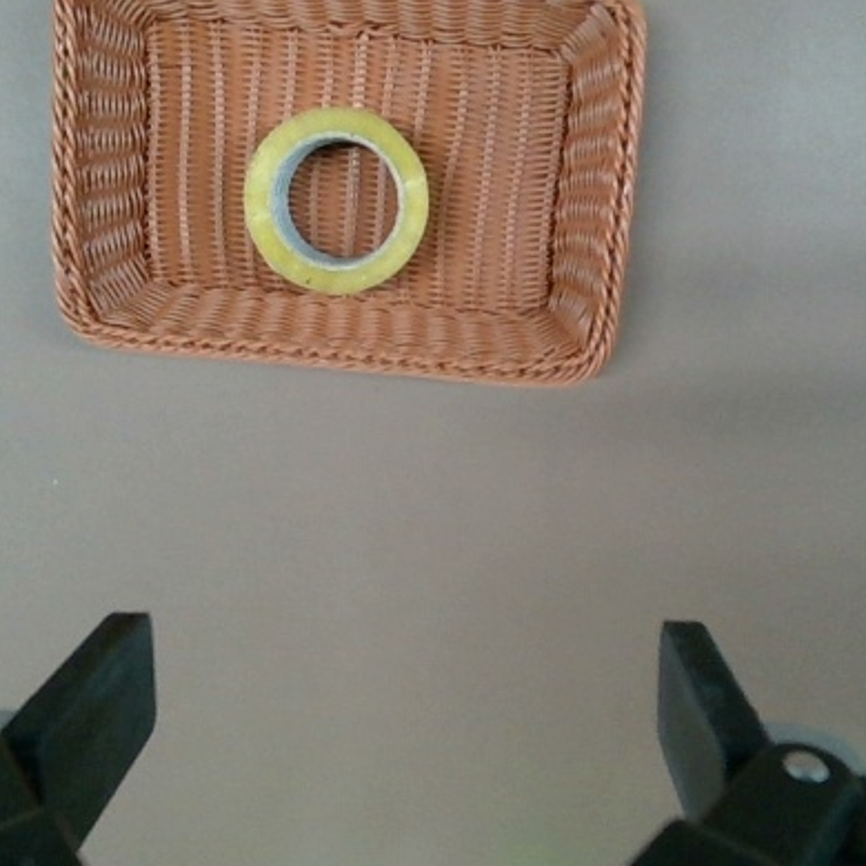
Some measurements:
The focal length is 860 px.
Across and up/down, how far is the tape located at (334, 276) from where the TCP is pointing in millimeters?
Left by 70 millimetres / up by 70 millimetres.
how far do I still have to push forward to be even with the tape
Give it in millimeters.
377 millimetres.
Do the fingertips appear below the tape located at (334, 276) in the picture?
Yes.
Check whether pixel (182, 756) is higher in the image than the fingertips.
No.
